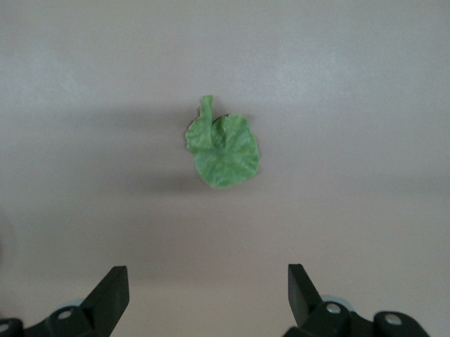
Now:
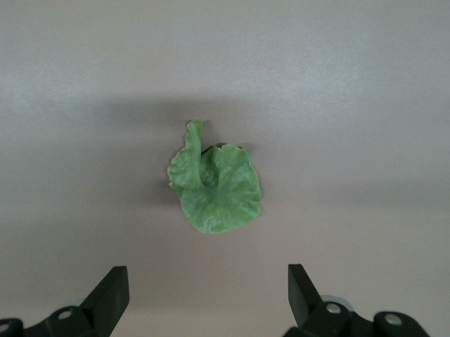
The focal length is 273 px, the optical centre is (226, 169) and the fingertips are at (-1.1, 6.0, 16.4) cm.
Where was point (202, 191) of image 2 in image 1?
[213, 151]
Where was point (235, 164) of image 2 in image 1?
[238, 130]
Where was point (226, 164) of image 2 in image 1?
[231, 130]
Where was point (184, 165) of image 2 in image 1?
[199, 130]
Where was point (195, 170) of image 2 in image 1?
[208, 133]
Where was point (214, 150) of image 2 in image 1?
[222, 118]
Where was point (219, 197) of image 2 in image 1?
[226, 157]
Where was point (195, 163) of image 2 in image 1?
[207, 128]
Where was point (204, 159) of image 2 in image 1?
[214, 126]
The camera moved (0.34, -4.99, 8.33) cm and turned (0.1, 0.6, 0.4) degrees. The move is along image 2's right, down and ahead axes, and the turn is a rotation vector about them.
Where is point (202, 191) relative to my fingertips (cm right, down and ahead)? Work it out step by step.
Match in image 1: (213, 151)
Lens distortion: small
With the camera's turn undone = (213, 151) rotated by (-0.1, -0.6, -0.4) degrees = (210, 152)
Disparity in y = 152 - 191 = -39 px
Pixels from centre = 152 - 169 = -17 px
Depth = (focal length * move down - pixels from centre * move ahead) / disparity = (273 * (-4.99) - (-17) * 8.33) / (-39) = (-1362.27 - (-141.61)) / (-39) = -1220.66 / (-39) = 31.3 cm
Right of the camera = (x - centre x) * depth / focal length = (202 - 226) * 31.3 / 273 = -2.8 cm
Down from the camera = (y - centre y) * depth / focal length = (191 - 169) * 31.3 / 273 = 2.5 cm
Offset = (right, down, depth) - fingertips = (-2.8, 2.5, 31.3) - (-1.1, 6.0, 16.4) = (-1.7, -3.5, 14.9) cm
Between the fingers? no
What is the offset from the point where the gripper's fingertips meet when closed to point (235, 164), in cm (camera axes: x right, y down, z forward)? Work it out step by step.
Match in image 1: (238, 130)
Lens distortion: small
With the camera's turn undone = (238, 130) rotated by (-0.1, -0.6, -0.4) degrees = (235, 130)
Disparity in y = 130 - 164 = -34 px
Pixels from centre = 130 - 169 = -39 px
Depth = (focal length * move down - pixels from centre * move ahead) / disparity = (273 * (-4.99) - (-39) * 8.33) / (-34) = (-1362.27 - (-324.87)) / (-34) = -1037.4 / (-34) = 30.5 cm
Right of the camera = (x - centre x) * depth / focal length = (235 - 226) * 30.5 / 273 = 1.0 cm
Down from the camera = (y - centre y) * depth / focal length = (164 - 169) * 30.5 / 273 = -0.6 cm
Offset = (right, down, depth) - fingertips = (1.0, -0.6, 30.5) - (-1.1, 6.0, 16.4) = (2.1, -6.6, 14.1) cm
Between the fingers? no
